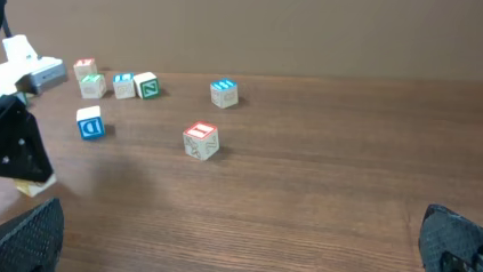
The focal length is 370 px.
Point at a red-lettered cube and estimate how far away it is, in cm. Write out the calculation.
Pixel: (202, 138)
Edge pixels: (198, 122), (204, 160)
Size in the image = √((204 - 198)² + (160 - 122)²) = 38 px
Physical size ≈ 4.3 cm
Distance from the camera = focal length · physical size / size in the image = 370 · 4.3 / 38 = 41.9 cm
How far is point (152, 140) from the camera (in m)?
0.47
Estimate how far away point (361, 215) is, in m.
0.33
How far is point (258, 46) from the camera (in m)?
0.62
